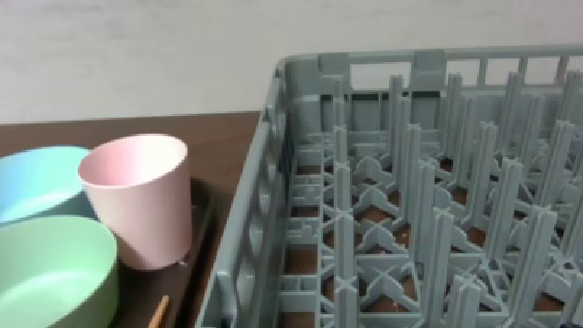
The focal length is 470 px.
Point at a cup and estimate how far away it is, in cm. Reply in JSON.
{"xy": [141, 200], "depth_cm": 30.8}
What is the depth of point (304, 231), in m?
0.36
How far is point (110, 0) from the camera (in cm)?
54.2
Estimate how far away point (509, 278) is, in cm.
31.8
